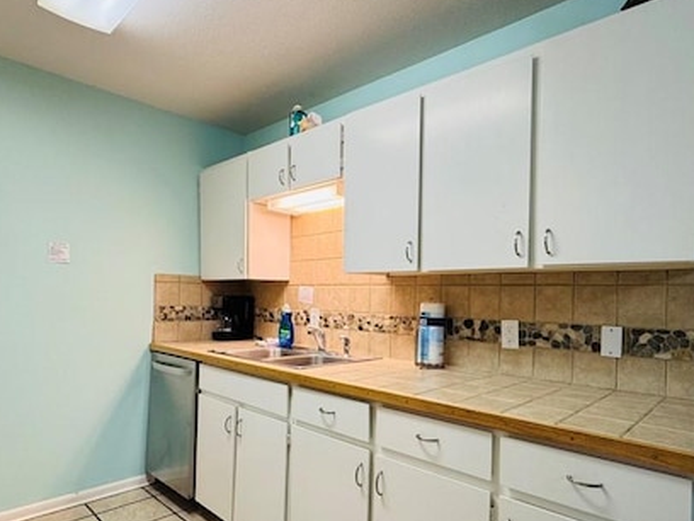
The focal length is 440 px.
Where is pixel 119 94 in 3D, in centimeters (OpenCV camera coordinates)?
(-131, -95, 288)

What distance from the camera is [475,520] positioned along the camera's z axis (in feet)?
3.78

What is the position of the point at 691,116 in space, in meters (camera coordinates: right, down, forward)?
(0.93, -0.38, 1.13)

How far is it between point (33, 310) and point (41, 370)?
324mm

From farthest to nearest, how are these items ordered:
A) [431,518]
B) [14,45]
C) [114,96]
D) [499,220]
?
[114,96] → [14,45] → [499,220] → [431,518]

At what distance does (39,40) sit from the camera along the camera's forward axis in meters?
2.34

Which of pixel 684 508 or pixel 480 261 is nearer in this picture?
pixel 684 508

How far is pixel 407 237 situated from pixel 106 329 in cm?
197

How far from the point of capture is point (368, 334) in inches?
92.5

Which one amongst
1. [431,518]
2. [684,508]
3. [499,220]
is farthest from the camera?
[499,220]

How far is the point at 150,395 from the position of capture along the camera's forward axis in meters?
2.85

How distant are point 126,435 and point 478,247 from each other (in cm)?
245

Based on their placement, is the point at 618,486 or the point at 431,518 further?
the point at 431,518

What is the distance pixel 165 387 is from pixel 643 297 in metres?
2.53

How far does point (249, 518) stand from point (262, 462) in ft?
1.00

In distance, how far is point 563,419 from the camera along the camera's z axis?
3.47 feet

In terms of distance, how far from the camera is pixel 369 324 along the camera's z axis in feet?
7.70

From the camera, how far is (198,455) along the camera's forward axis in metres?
2.37

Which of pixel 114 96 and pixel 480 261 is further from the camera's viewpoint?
pixel 114 96

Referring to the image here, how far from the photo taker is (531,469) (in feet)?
3.47

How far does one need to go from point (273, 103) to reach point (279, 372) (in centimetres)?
175

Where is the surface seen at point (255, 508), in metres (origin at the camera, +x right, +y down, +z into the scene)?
(-0.40, 1.12, 1.94)

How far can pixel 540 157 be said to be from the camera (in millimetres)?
1430
